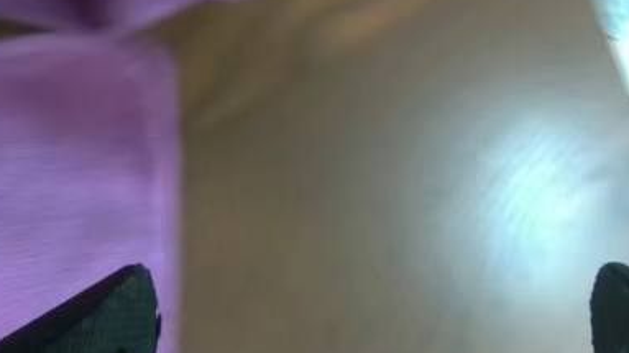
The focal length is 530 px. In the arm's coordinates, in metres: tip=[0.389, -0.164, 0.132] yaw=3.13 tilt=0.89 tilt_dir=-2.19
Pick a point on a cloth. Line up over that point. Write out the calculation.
Cloth: pixel (12, 137)
Spot straight below the gripper: (157, 277)
Error right in the picture: about -0.055 m
Error up in the picture: about 0.047 m
Picture right, in the arm's axes = (cos(yaw), sin(yaw)) = (cos(3.13), sin(3.13)) = (-1.000, 0.012)
Picture up, in the arm's axes = (-sin(yaw), cos(yaw)) = (-0.012, -1.000)
Move = error right * picture right + error up * picture up = -0.055 * (-1.000, 0.012) + 0.047 * (-0.012, -1.000) = (0.054, -0.048) m
New position = tip + move = (0.389, -0.164) + (0.054, -0.048) = (0.443, -0.212) m
Distance to move = sqrt(0.054^2 + (-0.048)^2) = 0.072 m
Lined up to begin with (within 0.02 m)? 0.072 >= 0.02, so no
